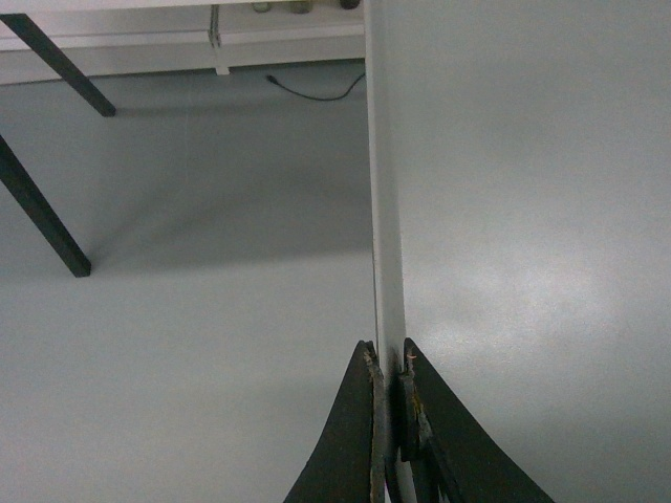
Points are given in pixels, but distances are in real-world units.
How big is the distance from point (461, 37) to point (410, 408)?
0.128 metres

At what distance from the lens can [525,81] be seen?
0.460ft

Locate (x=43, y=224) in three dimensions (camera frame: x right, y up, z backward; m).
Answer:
(-0.647, 0.078, -0.911)

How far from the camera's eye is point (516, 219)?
0.400 ft

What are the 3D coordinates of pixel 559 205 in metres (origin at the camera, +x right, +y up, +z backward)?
(0.063, 0.016, -0.124)

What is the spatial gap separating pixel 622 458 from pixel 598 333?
0.098ft

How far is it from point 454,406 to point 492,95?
0.350 ft

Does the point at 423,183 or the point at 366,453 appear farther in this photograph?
the point at 423,183

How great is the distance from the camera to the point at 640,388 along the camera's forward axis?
0.106 metres

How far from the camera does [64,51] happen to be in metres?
1.235

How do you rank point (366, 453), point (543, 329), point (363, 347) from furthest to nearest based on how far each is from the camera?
point (543, 329), point (363, 347), point (366, 453)

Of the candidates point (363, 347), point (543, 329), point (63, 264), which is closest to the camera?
point (363, 347)

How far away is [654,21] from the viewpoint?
0.151 m

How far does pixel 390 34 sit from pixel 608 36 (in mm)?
76

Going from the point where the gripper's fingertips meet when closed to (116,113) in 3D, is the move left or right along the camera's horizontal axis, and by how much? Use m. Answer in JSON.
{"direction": "left", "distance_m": 0.691}

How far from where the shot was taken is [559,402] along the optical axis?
0.103 m

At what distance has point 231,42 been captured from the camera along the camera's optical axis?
4.089 ft

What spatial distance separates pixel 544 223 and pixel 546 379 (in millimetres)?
44

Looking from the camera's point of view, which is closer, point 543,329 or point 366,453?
point 366,453

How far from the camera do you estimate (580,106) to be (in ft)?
0.451

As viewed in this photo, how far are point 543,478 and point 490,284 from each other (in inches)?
1.86

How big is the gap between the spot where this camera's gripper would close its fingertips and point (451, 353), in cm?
2.0

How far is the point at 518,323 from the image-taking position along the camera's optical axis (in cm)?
11.1

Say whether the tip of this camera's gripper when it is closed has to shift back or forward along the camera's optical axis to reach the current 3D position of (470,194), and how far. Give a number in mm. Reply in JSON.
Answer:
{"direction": "forward", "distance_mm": 24}

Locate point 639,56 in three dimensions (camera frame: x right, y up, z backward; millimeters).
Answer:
(101, 70, -145)

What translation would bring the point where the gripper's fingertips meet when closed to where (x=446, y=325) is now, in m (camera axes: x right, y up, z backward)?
(0.017, 0.006, -0.009)

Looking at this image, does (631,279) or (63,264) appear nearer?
(631,279)
